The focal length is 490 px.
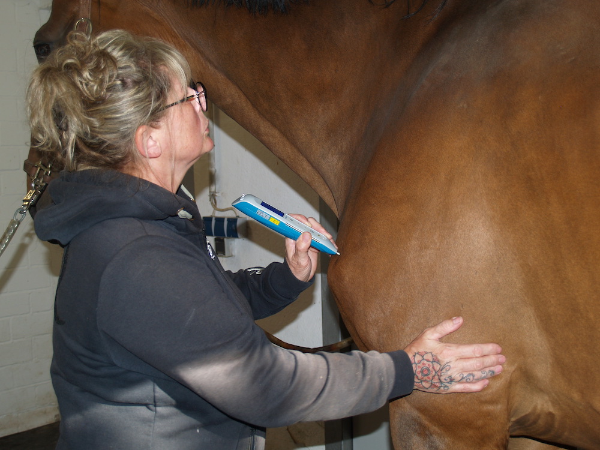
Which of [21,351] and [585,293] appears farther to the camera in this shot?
[21,351]

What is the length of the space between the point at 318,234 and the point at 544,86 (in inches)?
18.9

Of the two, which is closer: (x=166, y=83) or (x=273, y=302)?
(x=166, y=83)

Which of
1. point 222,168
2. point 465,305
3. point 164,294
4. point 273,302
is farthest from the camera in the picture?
point 222,168

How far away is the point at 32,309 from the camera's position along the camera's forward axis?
9.38 feet

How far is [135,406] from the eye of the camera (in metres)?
0.76

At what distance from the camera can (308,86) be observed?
1.15 m

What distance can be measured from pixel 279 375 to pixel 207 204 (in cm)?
202

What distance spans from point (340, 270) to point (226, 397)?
0.36 m

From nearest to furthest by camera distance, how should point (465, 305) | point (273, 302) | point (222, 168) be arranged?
point (465, 305) → point (273, 302) → point (222, 168)

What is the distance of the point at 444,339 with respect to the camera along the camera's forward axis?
0.83m

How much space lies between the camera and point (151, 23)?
50.1 inches

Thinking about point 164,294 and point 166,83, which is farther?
point 166,83

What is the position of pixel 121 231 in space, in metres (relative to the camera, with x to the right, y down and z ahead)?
(-0.26, 0.01, 0.72)

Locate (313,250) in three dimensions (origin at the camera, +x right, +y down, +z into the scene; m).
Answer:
(0.03, 0.06, 1.12)

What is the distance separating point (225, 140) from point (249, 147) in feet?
0.70

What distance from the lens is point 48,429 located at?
9.48ft

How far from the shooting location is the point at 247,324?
714 millimetres

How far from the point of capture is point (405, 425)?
94cm

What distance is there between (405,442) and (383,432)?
1084 millimetres

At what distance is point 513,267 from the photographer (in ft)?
2.63

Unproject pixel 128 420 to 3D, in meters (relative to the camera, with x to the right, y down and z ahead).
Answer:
(-0.26, 0.30, 0.75)

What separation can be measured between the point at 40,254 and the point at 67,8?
77.7 inches
